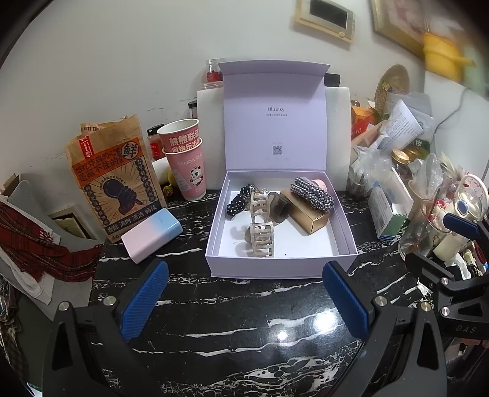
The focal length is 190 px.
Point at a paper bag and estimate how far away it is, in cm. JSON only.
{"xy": [113, 174], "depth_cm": 28.3}
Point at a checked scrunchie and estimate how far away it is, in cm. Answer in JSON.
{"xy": [312, 195], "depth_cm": 32.5}
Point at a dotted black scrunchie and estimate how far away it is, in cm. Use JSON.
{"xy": [237, 203], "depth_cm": 37.9}
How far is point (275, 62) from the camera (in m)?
0.285
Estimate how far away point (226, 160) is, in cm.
40.8
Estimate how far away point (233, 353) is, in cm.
19.5
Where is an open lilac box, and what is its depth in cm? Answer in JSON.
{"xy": [211, 241], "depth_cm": 28.2}
